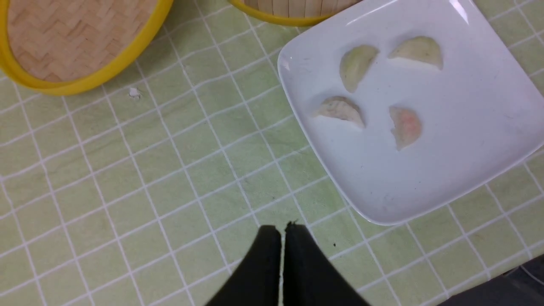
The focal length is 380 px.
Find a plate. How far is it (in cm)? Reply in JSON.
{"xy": [425, 182], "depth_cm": 40.6}
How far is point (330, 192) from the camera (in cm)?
41.3
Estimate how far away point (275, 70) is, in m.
0.44
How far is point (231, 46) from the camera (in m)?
0.46
